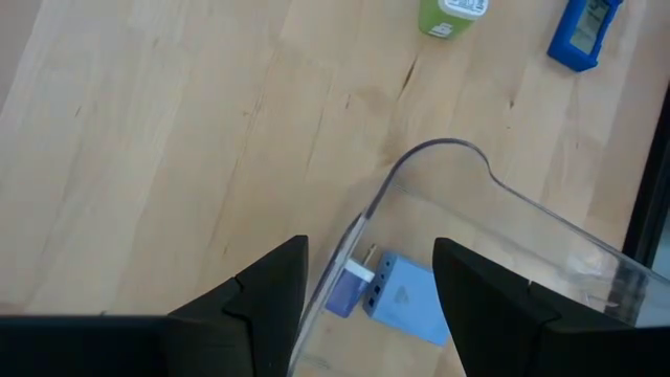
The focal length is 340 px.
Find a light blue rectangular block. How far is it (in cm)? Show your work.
Location: (401, 304)
Endpoints: (400, 329), (426, 268)
Apparent size = sqrt((426 - 400)^2 + (329 - 268)^2) = 66 px
Physical size: about 4.3 cm
Distance from the camera = focal length * physical size / apparent size = 340 * 4.3 / 66 = 22.2 cm
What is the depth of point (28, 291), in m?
0.21
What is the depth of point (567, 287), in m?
0.28
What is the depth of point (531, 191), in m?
0.27
